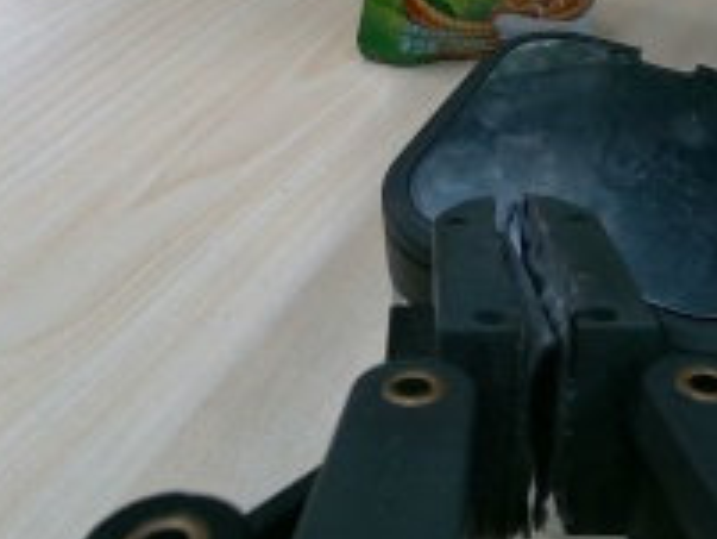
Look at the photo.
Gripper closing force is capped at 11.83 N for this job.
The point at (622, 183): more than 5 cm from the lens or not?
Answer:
Yes
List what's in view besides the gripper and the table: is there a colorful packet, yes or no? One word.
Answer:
Yes
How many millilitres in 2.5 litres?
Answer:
2500 mL
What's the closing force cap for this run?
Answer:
The closing force cap is 11.83 N.
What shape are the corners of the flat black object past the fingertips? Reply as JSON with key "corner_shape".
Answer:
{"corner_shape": "rounded"}
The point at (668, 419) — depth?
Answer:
About 7 cm
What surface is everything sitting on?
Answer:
It's all on a pale surface with a wood-grain pattern.
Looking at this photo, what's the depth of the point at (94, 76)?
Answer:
About 31 cm
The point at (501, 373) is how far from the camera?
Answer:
About 8 cm
